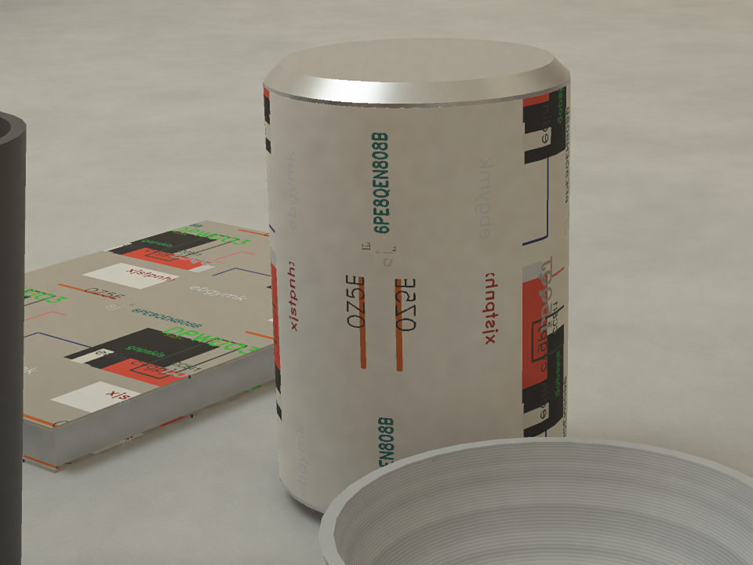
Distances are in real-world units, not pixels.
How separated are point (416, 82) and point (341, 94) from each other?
0.02 meters

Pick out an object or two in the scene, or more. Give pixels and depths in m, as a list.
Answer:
- book (143,339): 0.519 m

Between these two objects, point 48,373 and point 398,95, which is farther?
point 48,373

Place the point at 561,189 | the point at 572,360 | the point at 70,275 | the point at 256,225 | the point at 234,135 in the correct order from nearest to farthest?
1. the point at 561,189
2. the point at 572,360
3. the point at 70,275
4. the point at 256,225
5. the point at 234,135

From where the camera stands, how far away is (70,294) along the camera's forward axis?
0.57 metres

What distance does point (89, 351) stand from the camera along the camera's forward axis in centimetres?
50.9

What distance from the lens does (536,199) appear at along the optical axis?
396 millimetres

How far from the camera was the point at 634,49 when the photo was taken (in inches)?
43.88

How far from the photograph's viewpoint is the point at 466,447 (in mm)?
381

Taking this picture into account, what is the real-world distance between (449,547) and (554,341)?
0.06 m

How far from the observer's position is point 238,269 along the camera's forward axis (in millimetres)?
590

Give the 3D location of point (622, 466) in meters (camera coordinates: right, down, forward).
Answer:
(0.055, 0.041, 0.380)

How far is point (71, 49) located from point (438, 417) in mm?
819

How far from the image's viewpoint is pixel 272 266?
418 mm

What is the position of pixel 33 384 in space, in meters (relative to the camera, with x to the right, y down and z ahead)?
(-0.097, 0.029, 0.482)

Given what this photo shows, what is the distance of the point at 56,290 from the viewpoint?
57.1cm

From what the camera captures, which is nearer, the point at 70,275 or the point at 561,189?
the point at 561,189

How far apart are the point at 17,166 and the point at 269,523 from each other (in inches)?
4.88
